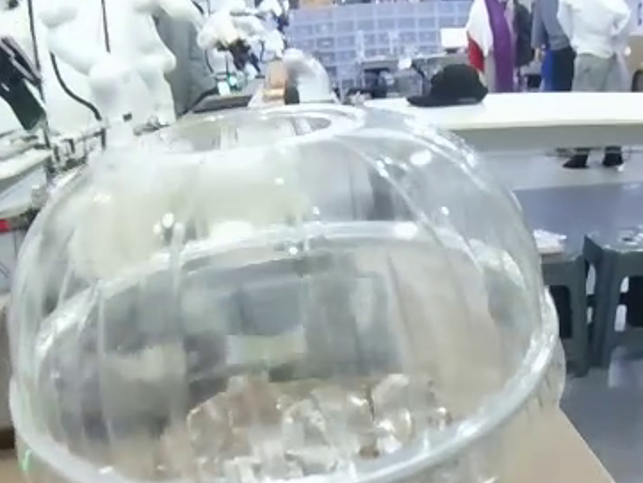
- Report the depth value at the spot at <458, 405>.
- 8.7 cm.
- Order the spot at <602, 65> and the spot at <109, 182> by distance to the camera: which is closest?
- The spot at <109, 182>.
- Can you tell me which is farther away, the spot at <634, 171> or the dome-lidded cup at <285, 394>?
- The spot at <634, 171>.
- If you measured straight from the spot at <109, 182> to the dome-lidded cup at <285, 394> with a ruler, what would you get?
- 4.4 cm.
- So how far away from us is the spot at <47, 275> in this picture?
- 9.6 cm.
